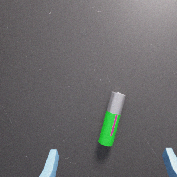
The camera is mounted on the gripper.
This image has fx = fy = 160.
Of the battery @ x=111, y=118 and pixel x=53, y=98, the camera is farther from pixel x=53, y=98.
Of pixel x=116, y=27 and pixel x=11, y=81, the camera is farther from pixel x=11, y=81.
Of pixel x=20, y=160 and pixel x=146, y=27, the camera is farther from pixel x=20, y=160.
